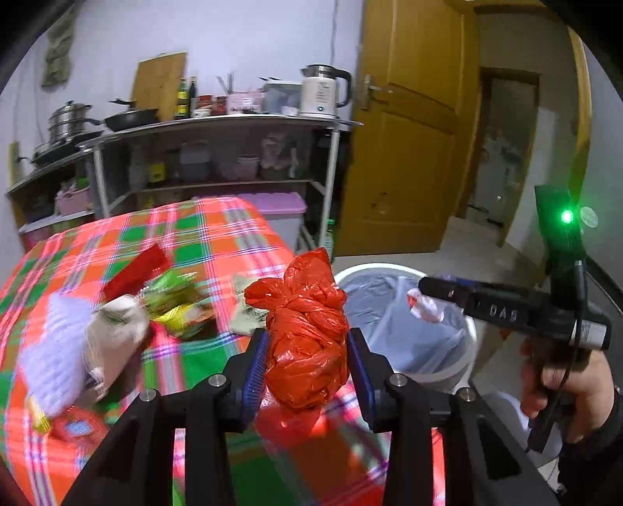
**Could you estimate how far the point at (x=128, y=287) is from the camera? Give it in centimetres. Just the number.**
19.3

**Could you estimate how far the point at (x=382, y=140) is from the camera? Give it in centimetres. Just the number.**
99.9

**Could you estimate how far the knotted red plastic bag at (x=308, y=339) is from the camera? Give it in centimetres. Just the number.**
10.6

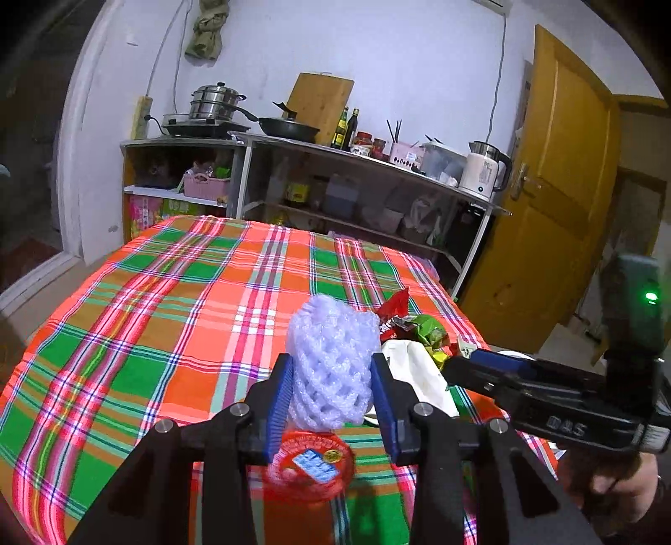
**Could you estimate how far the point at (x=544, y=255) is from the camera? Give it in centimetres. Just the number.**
102.5

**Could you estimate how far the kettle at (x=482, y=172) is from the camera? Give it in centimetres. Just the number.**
80.5

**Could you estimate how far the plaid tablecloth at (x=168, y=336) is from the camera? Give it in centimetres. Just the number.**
21.4

